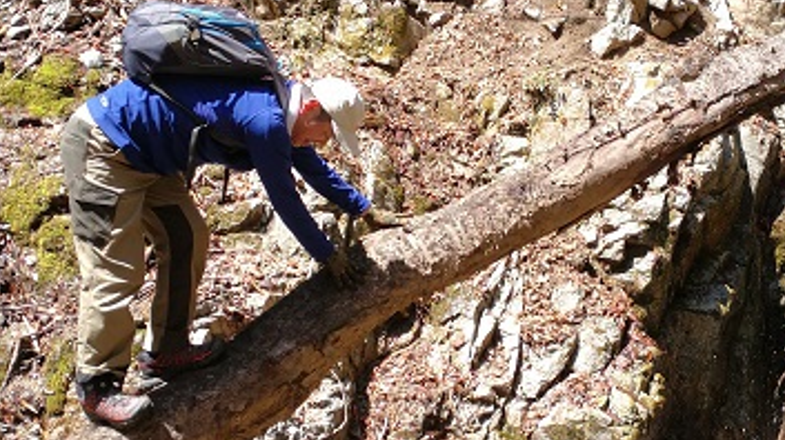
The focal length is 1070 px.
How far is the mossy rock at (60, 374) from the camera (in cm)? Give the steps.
Endpoints: (59, 341), (56, 416)
Actual span ≈ 34.2 cm
Apparent span = √((59 - 56)² + (416 - 341)²) = 75 px
Distance from the camera = focal length · actual span / apparent span = 1070 · 34.2 / 75 = 487.9 cm
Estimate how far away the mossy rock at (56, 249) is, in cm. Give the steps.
Endpoints: (48, 218), (58, 283)
Actual span ≈ 32.8 cm
Apparent span = √((58 - 48)² + (283 - 218)²) = 66 px
Distance from the camera = focal length · actual span / apparent span = 1070 · 32.8 / 66 = 531.8 cm
